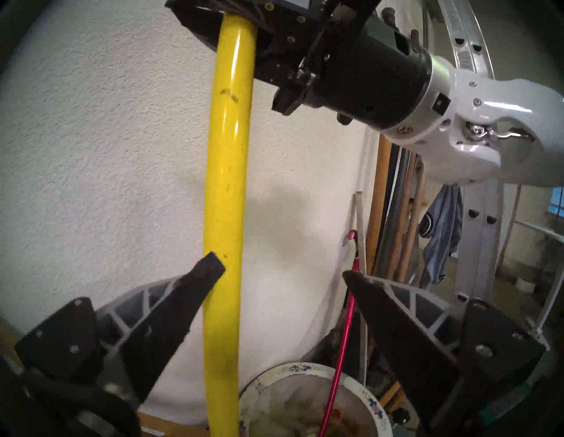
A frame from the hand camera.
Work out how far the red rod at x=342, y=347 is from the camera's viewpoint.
53.6 cm
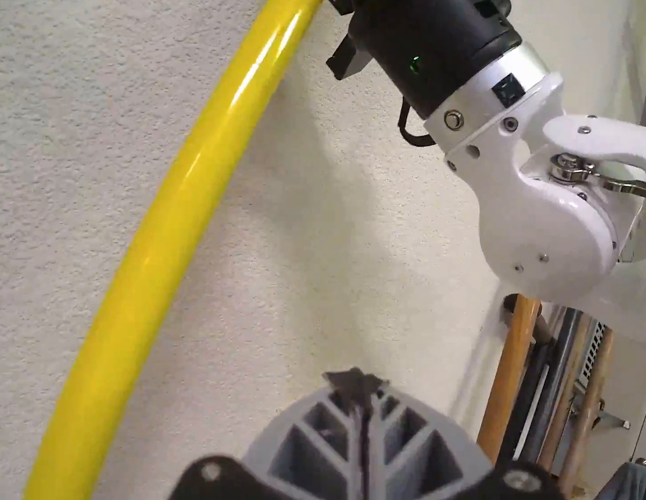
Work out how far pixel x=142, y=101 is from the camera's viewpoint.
25.1 cm
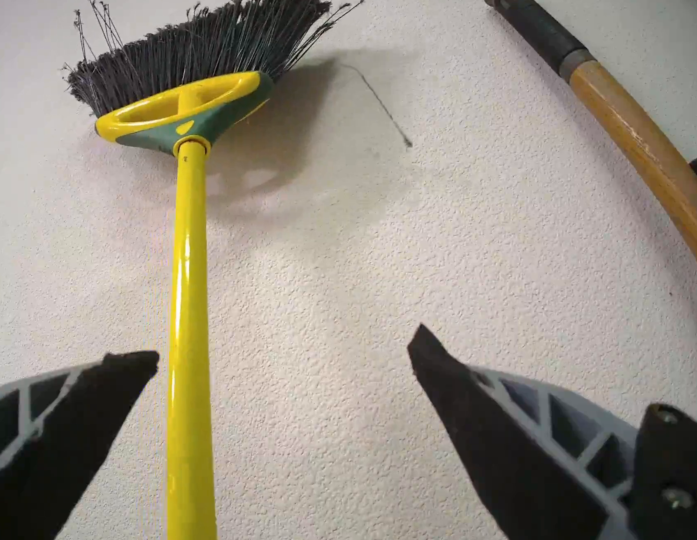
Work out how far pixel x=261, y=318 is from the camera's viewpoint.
36.6 cm
